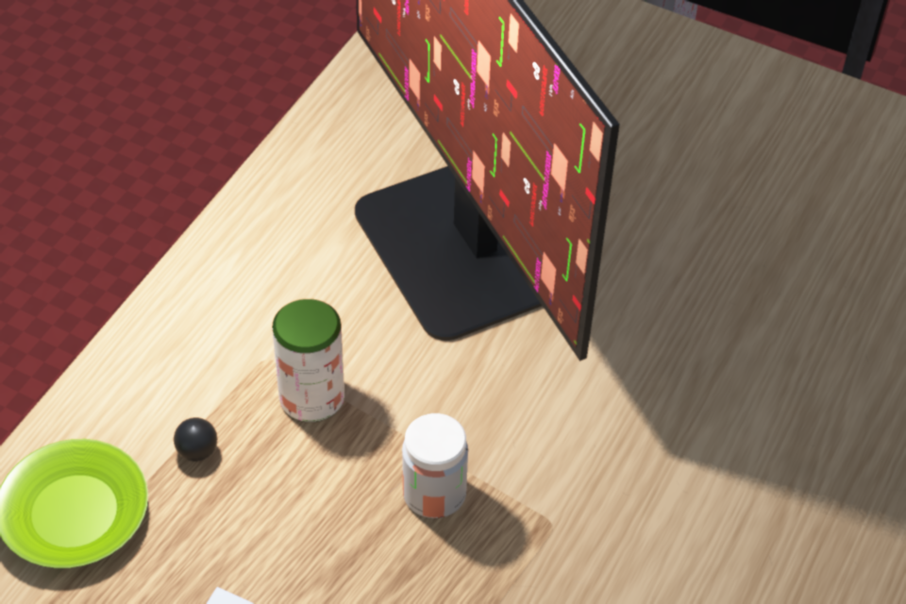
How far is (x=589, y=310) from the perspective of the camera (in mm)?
1537

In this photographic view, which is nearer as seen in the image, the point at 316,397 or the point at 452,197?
the point at 316,397

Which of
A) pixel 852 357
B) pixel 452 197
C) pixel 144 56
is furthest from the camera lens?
pixel 144 56

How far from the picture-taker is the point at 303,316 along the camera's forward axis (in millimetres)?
1600

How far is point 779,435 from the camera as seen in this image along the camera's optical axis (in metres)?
1.675

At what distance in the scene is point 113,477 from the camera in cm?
161.6

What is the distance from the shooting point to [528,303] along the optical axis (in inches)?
69.33

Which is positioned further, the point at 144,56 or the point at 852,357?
the point at 144,56

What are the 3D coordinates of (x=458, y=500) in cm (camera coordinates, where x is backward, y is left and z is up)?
(-159.2, -0.5, -18.9)

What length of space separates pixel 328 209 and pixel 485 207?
23.7cm

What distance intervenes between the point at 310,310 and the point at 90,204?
142.9 cm

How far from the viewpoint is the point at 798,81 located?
78.56 inches

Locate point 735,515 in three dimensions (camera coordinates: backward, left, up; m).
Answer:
(-1.615, -0.272, -0.206)

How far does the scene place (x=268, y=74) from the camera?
123.90 inches

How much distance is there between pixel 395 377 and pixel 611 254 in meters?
0.286

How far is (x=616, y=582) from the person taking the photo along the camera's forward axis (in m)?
1.566

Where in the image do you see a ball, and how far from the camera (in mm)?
[195,439], 1609 mm

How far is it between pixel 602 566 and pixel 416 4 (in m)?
0.580

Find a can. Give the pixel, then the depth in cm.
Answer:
(309, 360), 158.7 cm
